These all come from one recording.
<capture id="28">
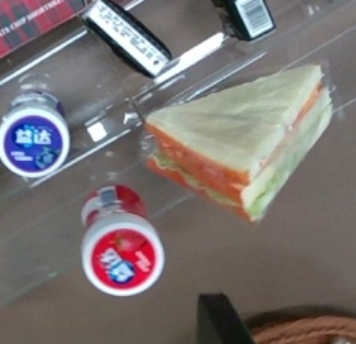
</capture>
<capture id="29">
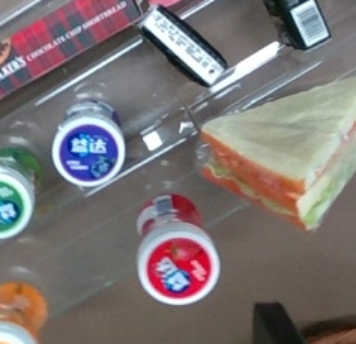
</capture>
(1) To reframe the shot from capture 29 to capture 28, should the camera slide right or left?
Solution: right
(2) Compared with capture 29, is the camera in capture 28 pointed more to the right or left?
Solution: right
